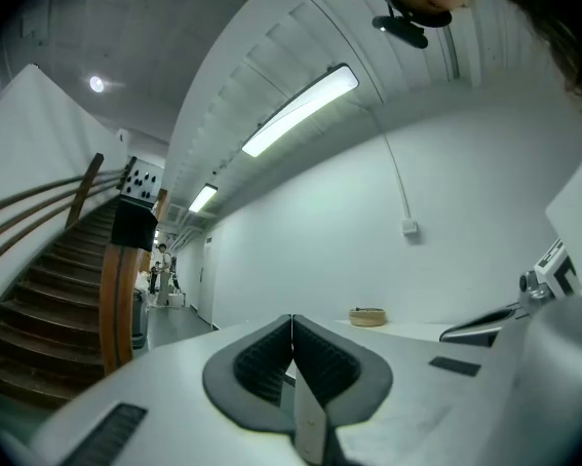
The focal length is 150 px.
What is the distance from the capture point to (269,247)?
1852 mm

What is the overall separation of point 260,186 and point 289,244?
130.5 cm

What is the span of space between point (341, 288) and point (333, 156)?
50.31 inches

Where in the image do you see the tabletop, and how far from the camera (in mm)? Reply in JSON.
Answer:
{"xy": [416, 334], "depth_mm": 535}

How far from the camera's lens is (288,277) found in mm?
1502

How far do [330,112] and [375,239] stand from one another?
1.409 metres

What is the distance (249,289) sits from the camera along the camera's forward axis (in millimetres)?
1934

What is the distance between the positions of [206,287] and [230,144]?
9.859 ft

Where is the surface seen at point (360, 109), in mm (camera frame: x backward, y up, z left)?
(-1296, 1290, -714)

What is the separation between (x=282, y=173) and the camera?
206.5cm

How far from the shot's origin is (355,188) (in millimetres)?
1223

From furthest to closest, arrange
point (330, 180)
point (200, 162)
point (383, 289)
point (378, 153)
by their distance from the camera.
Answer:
point (200, 162)
point (330, 180)
point (378, 153)
point (383, 289)

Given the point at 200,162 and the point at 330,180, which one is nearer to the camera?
the point at 330,180

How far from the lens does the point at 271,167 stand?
7.670ft

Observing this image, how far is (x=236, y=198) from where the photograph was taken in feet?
10.059

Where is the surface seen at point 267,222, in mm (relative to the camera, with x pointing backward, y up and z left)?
(-2025, 143, 310)

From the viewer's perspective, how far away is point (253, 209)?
7.912 ft

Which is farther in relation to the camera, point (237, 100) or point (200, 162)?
point (200, 162)
